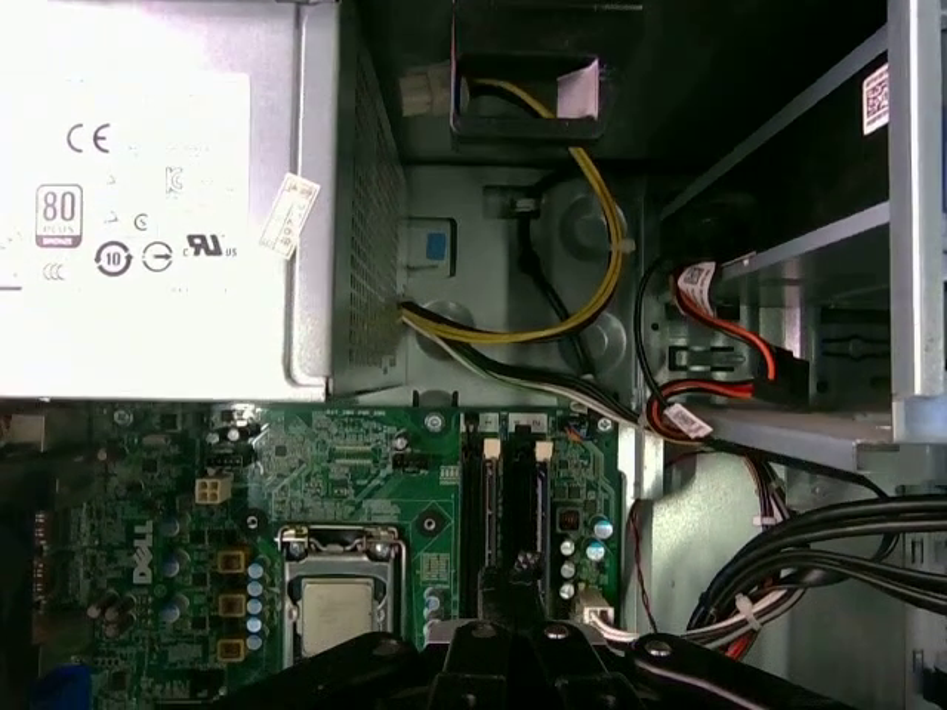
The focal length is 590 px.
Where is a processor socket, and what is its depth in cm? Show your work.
Location: (339, 610)
Endpoints: (284, 596), (401, 590)
Apparent size = sqrt((401 - 284)^2 + (596 - 590)^2) = 117 px
Physical size: about 4.9 cm
Depth = focal length * physical size / apparent size = 590 * 4.9 / 117 = 24.7 cm
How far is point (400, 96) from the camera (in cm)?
17.7
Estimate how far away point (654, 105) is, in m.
0.19
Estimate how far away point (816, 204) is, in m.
0.14
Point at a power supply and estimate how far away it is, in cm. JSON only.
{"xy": [150, 194], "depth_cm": 10.9}
